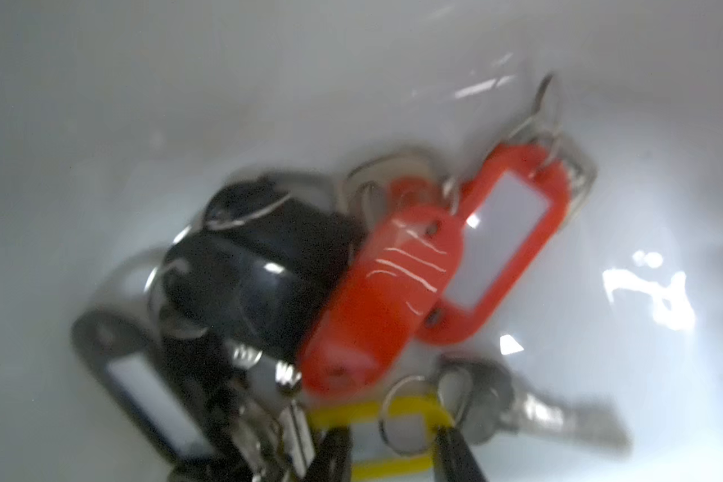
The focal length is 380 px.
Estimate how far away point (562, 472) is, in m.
0.102
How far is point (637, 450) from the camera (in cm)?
10.1
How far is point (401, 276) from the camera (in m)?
0.079
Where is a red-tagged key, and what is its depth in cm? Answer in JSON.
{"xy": [389, 291], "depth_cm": 7.9}
